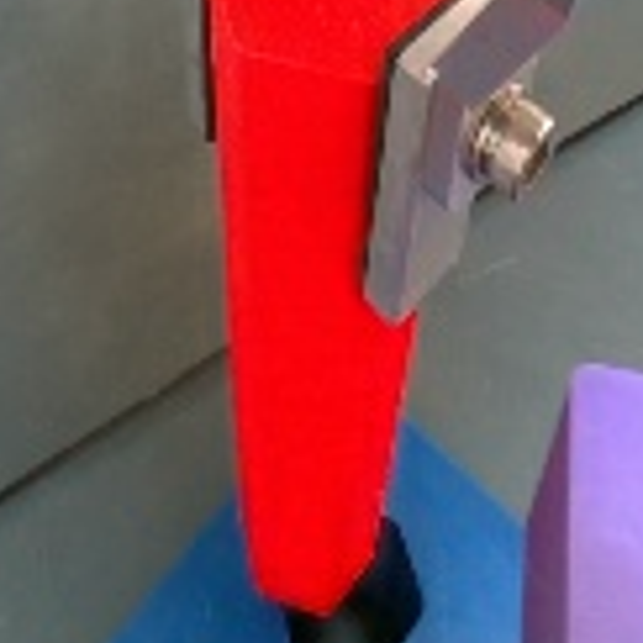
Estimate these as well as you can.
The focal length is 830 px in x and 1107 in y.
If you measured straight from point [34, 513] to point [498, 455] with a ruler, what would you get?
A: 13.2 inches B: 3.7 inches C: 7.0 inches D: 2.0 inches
C: 7.0 inches
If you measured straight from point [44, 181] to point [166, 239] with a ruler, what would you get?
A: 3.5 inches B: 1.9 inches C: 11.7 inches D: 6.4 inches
B: 1.9 inches
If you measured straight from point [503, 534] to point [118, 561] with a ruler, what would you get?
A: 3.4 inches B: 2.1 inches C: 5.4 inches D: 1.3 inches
C: 5.4 inches
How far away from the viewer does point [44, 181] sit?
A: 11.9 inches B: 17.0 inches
A: 11.9 inches
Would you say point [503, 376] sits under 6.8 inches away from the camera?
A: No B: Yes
A: No
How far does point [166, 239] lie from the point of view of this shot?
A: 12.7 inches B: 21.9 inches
A: 12.7 inches
